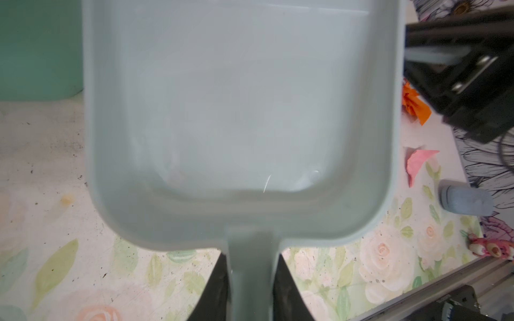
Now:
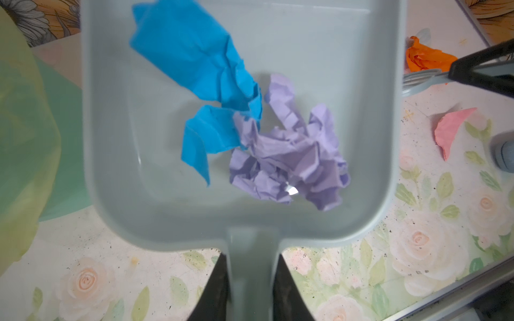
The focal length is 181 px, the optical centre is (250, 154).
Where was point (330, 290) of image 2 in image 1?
[302, 285]
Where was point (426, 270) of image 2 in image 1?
[383, 280]
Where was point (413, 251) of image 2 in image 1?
[377, 260]
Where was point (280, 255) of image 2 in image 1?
on the gripper
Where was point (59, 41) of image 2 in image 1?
out of view
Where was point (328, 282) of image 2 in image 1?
[302, 276]
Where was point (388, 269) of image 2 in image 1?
[355, 273]
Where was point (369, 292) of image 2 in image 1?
[336, 293]
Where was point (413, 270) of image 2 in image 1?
[373, 278]
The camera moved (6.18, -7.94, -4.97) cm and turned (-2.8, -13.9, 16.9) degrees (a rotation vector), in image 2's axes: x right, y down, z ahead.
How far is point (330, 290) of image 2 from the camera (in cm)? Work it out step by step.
Match in image 1: (302, 285)
Lens distortion: small, but non-square pixels can throw off triangulation
Depth by eye ≈ 31.0 cm
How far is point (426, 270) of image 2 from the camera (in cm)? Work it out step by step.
Match in image 1: (383, 280)
Lens distortion: small, but non-square pixels can throw off triangulation
Depth by eye ≈ 31.9 cm
